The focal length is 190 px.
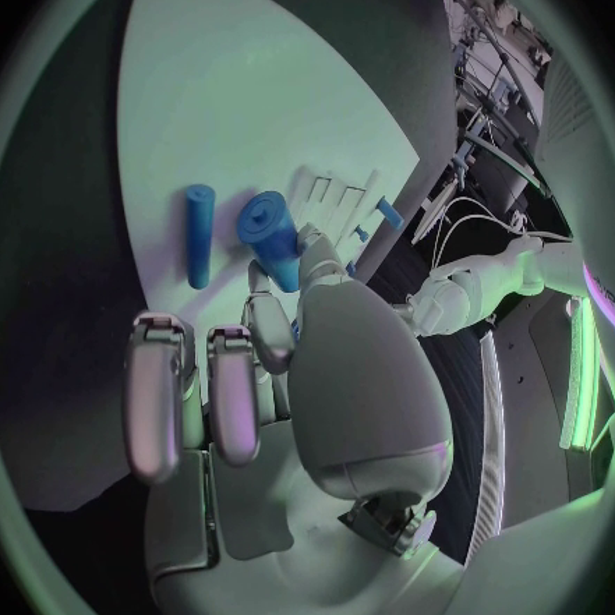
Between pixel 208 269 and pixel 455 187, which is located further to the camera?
pixel 455 187

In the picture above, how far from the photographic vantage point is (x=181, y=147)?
6.0 centimetres

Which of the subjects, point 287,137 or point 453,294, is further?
point 453,294

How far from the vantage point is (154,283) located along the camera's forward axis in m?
0.09

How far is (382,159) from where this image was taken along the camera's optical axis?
0.596 ft

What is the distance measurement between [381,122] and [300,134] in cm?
9.6

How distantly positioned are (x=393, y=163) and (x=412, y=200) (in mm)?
288

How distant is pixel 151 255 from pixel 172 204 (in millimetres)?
27

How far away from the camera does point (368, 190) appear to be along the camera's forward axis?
0.669 ft

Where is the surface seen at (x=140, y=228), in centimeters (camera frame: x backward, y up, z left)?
(-6.7, 3.1, 8.1)

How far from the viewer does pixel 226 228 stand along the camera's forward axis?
0.357 ft

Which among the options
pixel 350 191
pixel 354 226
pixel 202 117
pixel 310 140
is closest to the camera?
pixel 202 117

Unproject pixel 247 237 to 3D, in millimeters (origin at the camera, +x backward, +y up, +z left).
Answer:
(-105, 33, 36)

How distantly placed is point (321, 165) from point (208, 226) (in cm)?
9.5

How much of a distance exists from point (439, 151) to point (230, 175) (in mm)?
486

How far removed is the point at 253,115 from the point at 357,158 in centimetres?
11.4

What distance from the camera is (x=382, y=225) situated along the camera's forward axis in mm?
384

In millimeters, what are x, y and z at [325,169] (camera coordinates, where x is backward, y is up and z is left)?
(-135, 89, -15)

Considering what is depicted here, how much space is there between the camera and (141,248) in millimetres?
73

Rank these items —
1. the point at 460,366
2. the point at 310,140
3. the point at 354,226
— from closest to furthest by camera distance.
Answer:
the point at 310,140, the point at 354,226, the point at 460,366

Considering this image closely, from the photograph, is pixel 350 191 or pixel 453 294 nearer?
pixel 350 191

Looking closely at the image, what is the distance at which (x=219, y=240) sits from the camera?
4.38 inches

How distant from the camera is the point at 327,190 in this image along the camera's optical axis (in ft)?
0.44
